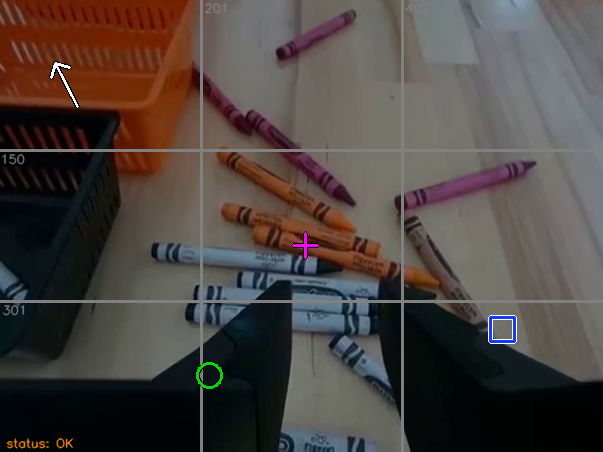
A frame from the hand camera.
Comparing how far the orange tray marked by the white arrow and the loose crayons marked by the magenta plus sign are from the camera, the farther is the orange tray.
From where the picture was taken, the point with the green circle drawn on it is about 0.060 m away.
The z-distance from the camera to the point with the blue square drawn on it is 0.185 m.
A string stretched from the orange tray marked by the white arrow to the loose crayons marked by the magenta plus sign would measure 0.225 m.
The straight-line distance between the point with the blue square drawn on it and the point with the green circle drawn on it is 0.165 m.
